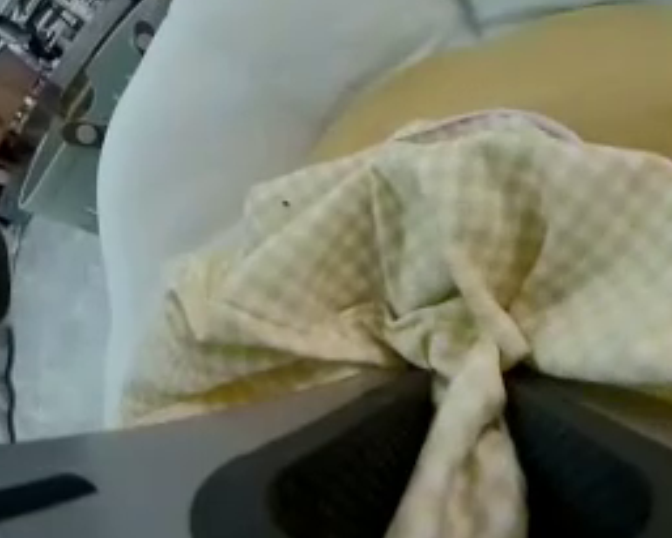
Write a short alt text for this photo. A gripper pinches a pale yellow checked cloth above a white and tan surface.
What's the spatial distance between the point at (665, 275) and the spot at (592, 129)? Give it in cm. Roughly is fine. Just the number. 7
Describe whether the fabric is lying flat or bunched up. The fabric is bunched up and creased where it is pinched.
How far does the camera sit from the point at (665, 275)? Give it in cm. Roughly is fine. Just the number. 8
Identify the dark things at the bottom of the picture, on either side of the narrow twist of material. They are the dark, textured pads of the gripper's jaws.
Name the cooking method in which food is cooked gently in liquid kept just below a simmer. Poaching
